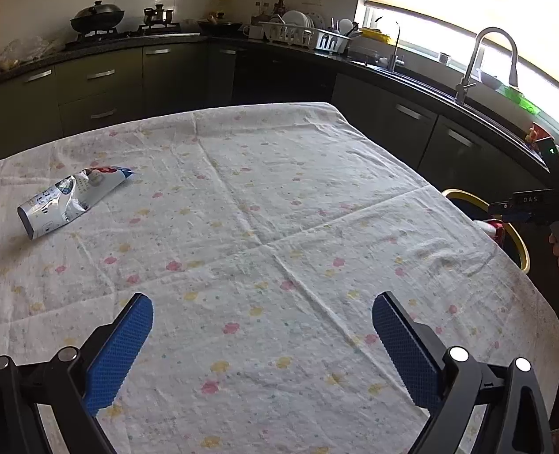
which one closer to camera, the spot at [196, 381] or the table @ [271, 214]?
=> The spot at [196, 381].
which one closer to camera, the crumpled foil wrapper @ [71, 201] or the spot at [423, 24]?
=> The crumpled foil wrapper @ [71, 201].
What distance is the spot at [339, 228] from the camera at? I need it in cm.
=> 23.5 centimeters.
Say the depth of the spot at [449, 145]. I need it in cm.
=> 69.4 centimeters.
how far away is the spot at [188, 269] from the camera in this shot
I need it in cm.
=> 17.5 centimeters.
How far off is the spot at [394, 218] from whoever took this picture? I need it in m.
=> 0.266 meters.
